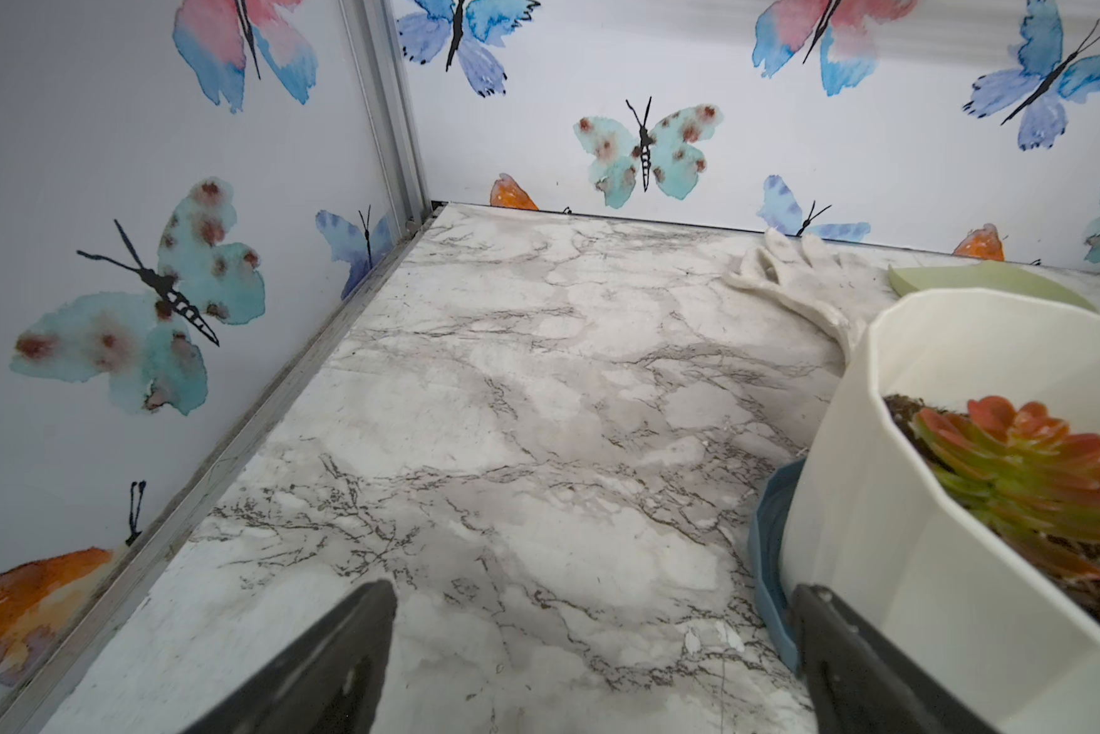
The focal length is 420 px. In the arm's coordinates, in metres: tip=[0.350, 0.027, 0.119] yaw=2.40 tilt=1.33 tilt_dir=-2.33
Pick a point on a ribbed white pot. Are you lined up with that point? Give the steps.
Ribbed white pot: pixel (880, 540)
Spot straight below the gripper: (577, 726)
Offset right in the image ≈ 0.084 m
Offset up in the image ≈ 0.021 m
Image right, in the arm's axes = (cos(yaw), sin(yaw)) = (cos(2.40), sin(2.40)) = (-0.737, 0.675)
Image up, in the arm's axes = (-sin(yaw), cos(yaw)) = (-0.675, -0.737)
Move = offset right × image right + offset up × image up = 0.084 × (-0.737, 0.675) + 0.021 × (-0.675, -0.737) = (-0.076, 0.041) m
New position = tip + move = (0.350, 0.027) + (-0.076, 0.041) = (0.274, 0.068) m
Distance to move = √((-0.076)² + 0.041²) = 0.086 m
Lined up (within 0.02 m)? 0.086 ≥ 0.02, so no
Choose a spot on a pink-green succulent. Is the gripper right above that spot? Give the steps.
Pink-green succulent: pixel (1030, 477)
Spot straight below the gripper: (577, 726)
Offset right in the image ≈ 0.140 m
Offset up in the image ≈ 0.040 m
Image right, in the arm's axes = (cos(yaw), sin(yaw)) = (cos(2.40), sin(2.40)) = (-0.737, 0.675)
Image up, in the arm's axes = (-sin(yaw), cos(yaw)) = (-0.675, -0.737)
Move = offset right × image right + offset up × image up = 0.140 × (-0.737, 0.675) + 0.040 × (-0.675, -0.737) = (-0.130, 0.065) m
New position = tip + move = (0.350, 0.027) + (-0.130, 0.065) = (0.220, 0.092) m
Distance to move = √((-0.130)² + 0.065²) = 0.145 m
Lined up (within 0.02 m)? 0.145 ≥ 0.02, so no
